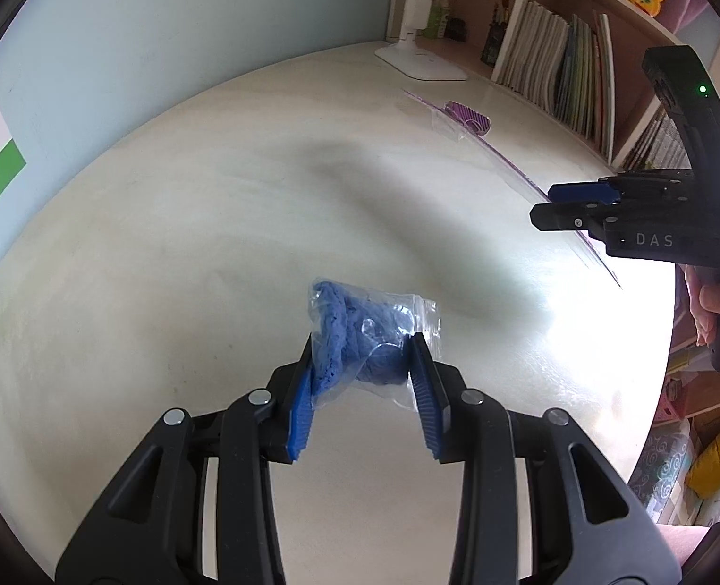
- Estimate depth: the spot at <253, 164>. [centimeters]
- Maybe 23.2 centimeters.
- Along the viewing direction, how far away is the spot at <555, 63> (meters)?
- Somewhere near 0.270 meters.
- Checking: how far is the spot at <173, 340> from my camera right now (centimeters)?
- Approximately 16.0 centimeters.
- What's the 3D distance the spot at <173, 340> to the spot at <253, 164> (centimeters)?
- I get 16.6 centimeters.
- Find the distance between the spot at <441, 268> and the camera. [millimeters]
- Roughly 196 millimeters from the viewpoint.
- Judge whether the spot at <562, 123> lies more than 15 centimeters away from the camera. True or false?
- True
